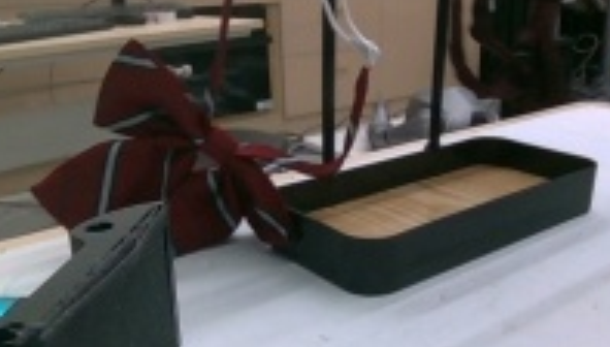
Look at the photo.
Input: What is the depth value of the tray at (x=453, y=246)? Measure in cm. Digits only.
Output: 33.9
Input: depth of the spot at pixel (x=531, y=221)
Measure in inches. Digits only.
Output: 14.7
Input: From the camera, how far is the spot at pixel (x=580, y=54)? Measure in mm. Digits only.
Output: 3585
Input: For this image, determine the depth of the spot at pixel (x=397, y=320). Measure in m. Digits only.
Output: 0.299
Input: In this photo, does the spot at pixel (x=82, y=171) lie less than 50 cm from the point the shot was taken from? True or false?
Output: true
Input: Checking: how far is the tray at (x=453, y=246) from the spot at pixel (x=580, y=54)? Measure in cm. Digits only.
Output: 361.4
